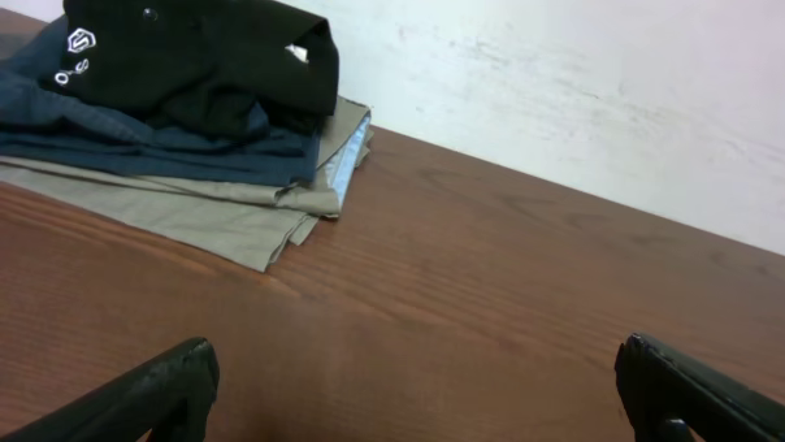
(1) Which way must the camera pan, left or right, for the cloth at (183,57) to leave the frame without ever passing the middle?
Solution: right
(2) If a pan meant to centre the navy garment at (59,130) went the right way but far too far, which edge of the view would the navy garment at (59,130) drift toward, left or right?
Solution: right
